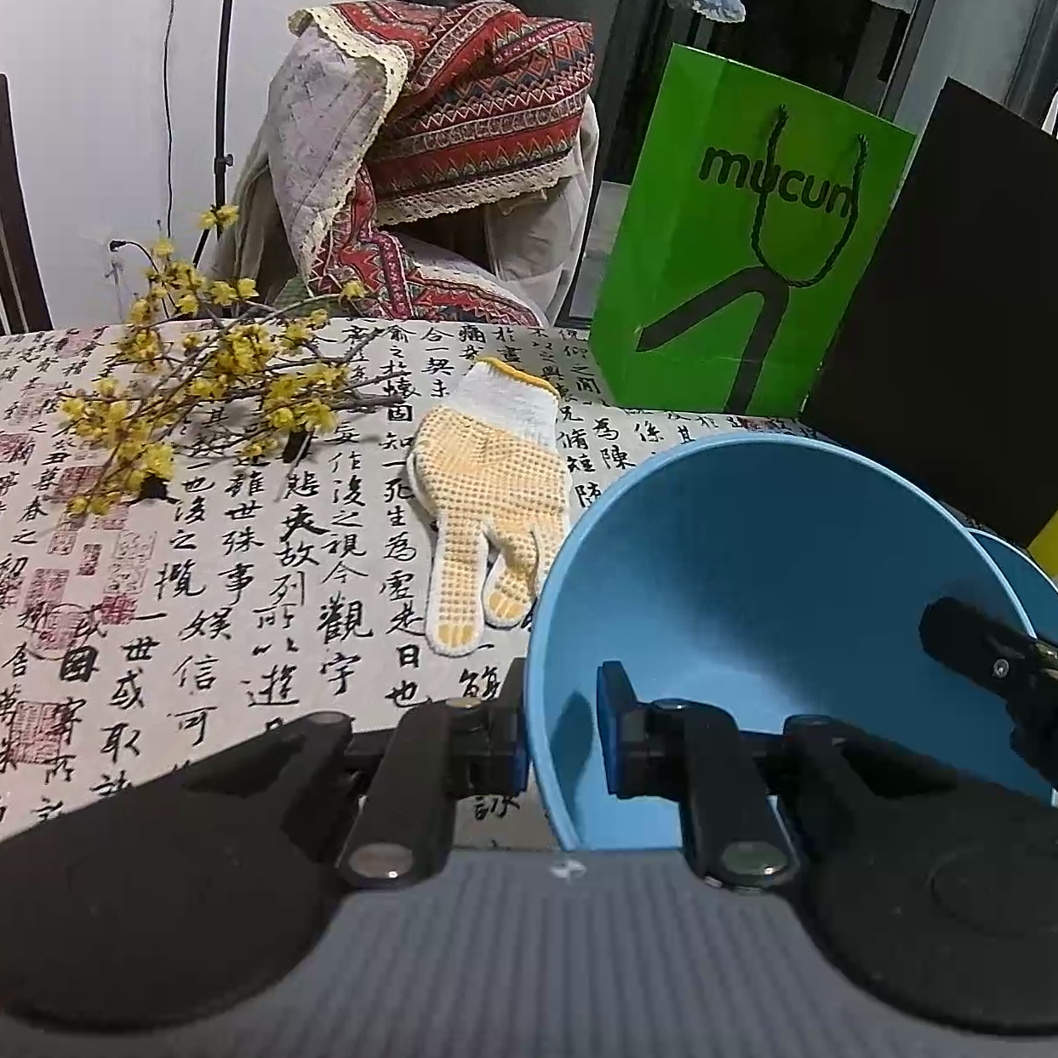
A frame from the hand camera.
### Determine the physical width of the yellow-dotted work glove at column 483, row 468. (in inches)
3 inches

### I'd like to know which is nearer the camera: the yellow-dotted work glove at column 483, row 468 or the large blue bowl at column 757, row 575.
The large blue bowl

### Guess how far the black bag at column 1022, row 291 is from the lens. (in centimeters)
38 centimeters

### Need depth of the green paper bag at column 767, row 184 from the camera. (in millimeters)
378 millimeters

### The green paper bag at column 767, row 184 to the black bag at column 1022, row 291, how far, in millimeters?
226 millimeters

